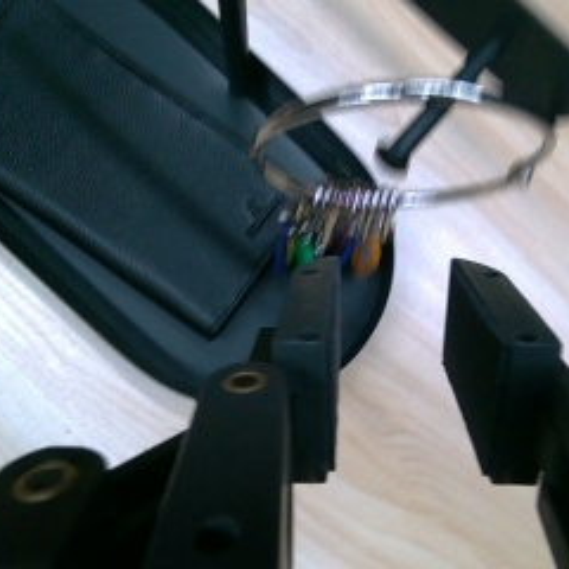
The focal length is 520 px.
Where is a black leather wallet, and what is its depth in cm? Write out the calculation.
Position in the image: (93, 148)
Opposite edges: (56, 227), (159, 85)
Size in the image = √((159 − 56)² + (227 − 85)²) = 175 px
Actual size ≈ 9.3 cm
Depth = focal length × actual size / size in the image = 520 × 9.3 / 175 = 27.6 cm
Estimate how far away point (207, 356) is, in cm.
27.7
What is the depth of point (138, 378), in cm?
27.3
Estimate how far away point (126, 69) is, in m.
0.278
